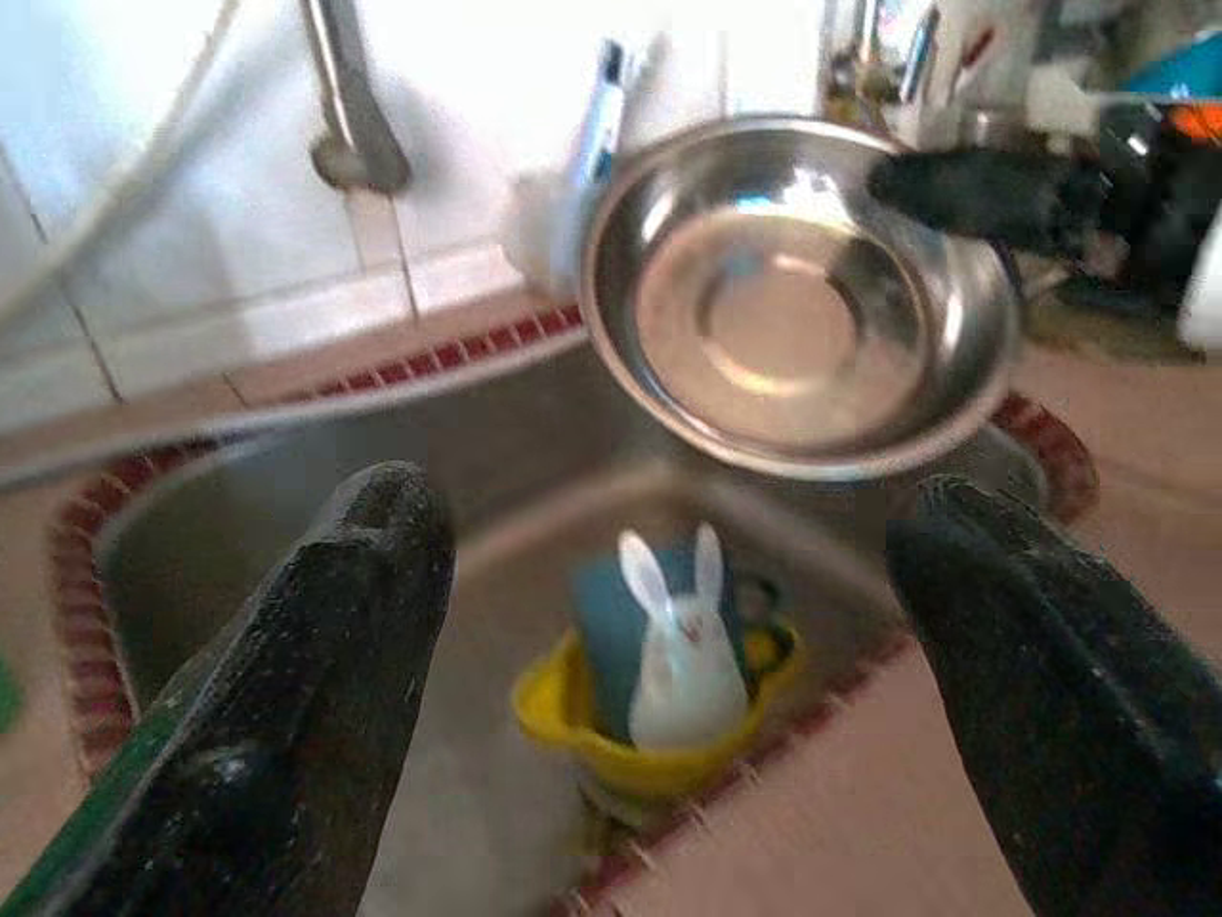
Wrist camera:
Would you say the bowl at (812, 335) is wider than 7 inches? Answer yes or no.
no
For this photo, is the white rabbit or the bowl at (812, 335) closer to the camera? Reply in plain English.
Between the white rabbit and the bowl at (812, 335), the lens is nearest to the bowl.
